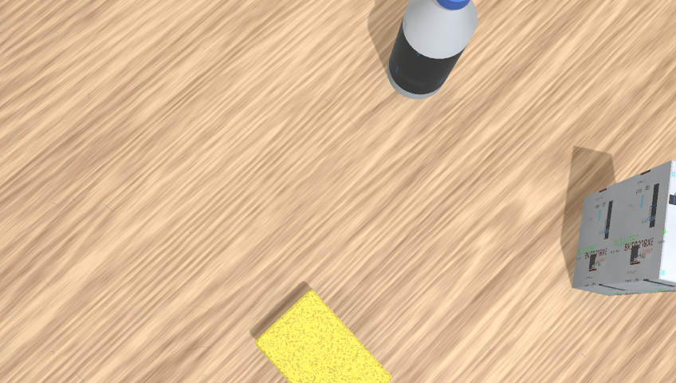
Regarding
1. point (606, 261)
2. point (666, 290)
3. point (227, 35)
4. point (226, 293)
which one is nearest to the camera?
point (666, 290)

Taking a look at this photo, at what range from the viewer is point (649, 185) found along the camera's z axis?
51.5 cm

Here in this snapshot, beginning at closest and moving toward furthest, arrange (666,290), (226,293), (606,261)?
(666,290)
(606,261)
(226,293)

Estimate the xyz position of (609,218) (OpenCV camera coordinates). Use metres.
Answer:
(0.245, 0.024, 0.574)

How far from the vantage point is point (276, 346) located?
0.561m

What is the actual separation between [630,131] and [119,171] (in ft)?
1.701

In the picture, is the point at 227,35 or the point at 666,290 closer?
the point at 666,290

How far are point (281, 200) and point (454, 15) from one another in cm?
24.2

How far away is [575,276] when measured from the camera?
2.037 ft

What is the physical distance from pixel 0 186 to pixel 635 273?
0.577 meters

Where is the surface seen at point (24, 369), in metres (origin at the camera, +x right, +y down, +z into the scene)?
(-0.287, 0.163, 0.582)

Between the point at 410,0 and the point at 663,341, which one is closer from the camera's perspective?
the point at 410,0

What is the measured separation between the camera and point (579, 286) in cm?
60.5

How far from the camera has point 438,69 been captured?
0.575 meters

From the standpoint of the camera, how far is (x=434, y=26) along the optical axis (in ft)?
1.690

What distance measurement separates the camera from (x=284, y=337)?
1.846ft

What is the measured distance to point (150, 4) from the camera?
0.656m

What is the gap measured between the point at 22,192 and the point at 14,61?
136 mm

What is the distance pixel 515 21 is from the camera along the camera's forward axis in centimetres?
67.4

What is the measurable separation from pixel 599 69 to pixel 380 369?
38.7cm

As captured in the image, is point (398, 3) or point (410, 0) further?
point (398, 3)

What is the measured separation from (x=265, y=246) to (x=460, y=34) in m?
0.266

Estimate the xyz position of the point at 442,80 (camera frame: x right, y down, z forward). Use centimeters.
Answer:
(10.0, -10.7, 61.2)
